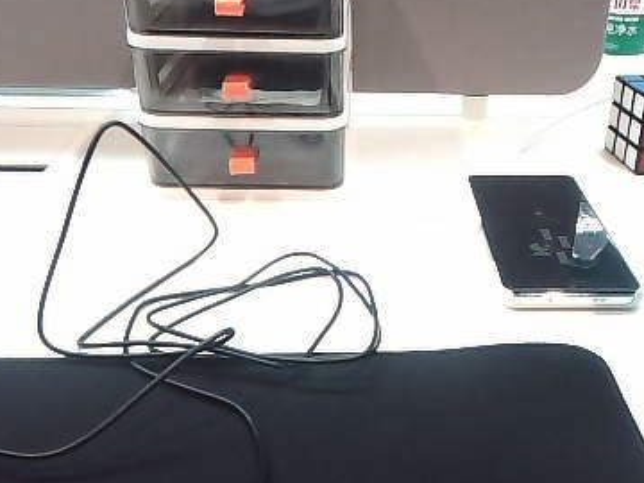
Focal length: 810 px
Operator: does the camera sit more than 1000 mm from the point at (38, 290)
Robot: nope
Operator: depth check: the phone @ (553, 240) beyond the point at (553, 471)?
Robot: yep
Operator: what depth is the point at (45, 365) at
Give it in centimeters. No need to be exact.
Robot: around 38 cm
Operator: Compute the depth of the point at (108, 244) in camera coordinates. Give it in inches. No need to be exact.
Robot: around 19 in
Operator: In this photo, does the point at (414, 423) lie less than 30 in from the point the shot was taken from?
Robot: yep
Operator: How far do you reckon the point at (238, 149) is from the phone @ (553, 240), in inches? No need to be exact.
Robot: around 8 in
